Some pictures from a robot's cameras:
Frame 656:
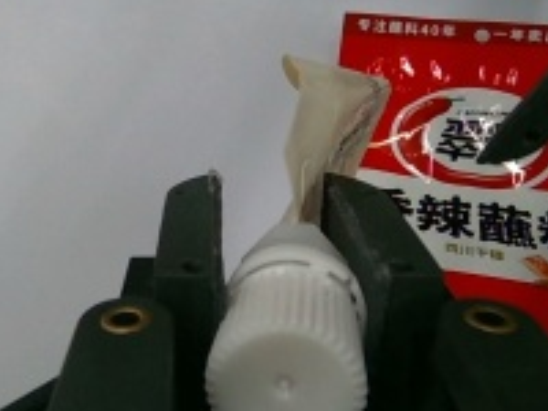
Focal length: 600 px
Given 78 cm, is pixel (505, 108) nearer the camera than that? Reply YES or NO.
YES
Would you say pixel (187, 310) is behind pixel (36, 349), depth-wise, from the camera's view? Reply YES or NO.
NO
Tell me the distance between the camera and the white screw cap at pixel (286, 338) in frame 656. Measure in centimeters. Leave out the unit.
7.5
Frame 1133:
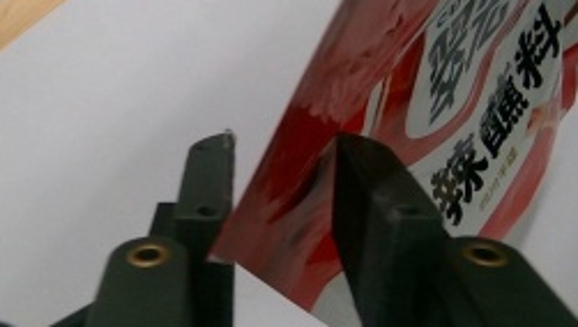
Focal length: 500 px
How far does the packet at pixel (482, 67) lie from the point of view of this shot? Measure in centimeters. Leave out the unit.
16.2
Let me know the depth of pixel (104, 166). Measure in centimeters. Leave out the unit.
30.4
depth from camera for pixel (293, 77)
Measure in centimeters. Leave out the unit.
34.1
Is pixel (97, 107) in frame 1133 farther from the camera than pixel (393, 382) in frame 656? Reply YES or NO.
YES
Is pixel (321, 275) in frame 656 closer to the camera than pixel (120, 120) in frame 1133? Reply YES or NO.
YES
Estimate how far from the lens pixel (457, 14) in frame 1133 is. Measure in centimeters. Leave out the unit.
13.5
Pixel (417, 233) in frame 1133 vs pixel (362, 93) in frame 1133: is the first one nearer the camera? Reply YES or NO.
YES
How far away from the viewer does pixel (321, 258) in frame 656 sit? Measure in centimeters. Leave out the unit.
8.9
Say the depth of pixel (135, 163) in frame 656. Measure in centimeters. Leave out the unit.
34.8
